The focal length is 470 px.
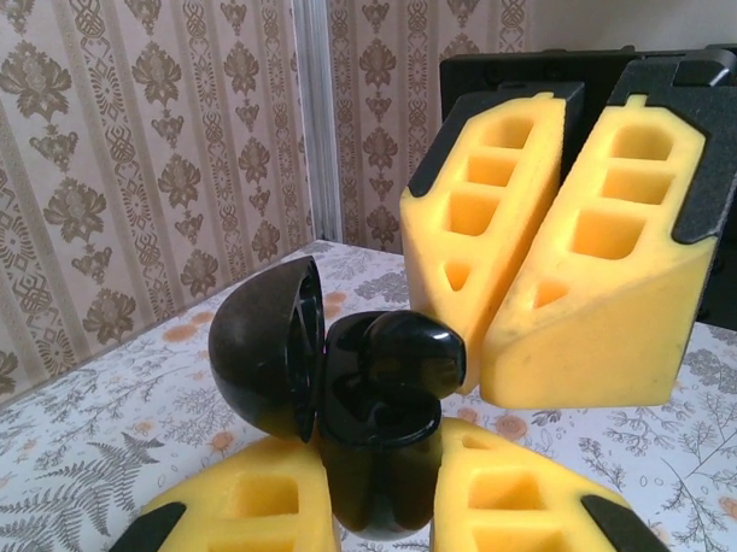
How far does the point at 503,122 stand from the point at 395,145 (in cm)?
70.7

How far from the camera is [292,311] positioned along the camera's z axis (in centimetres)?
7.3

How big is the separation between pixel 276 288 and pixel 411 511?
42mm

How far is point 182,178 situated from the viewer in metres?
0.64

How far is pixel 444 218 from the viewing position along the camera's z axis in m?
0.09

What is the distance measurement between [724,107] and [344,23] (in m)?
0.77

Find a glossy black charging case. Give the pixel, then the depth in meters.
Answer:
(376, 461), 0.067 meters

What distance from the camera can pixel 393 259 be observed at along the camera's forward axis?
0.77 metres

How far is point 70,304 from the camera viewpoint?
544mm

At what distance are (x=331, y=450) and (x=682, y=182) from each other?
0.07 meters

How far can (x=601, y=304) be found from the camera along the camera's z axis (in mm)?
69

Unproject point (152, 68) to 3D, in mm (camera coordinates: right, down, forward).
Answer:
(-265, -255, 574)

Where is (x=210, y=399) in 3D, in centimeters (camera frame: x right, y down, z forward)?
(-15.7, 12.3, 46.7)

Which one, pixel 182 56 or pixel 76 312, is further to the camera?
pixel 182 56

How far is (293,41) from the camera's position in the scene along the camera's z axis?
2.519 ft

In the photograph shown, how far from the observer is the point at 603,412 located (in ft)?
1.39

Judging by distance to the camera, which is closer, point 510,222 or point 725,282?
point 510,222

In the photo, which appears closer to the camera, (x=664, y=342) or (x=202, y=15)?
(x=664, y=342)
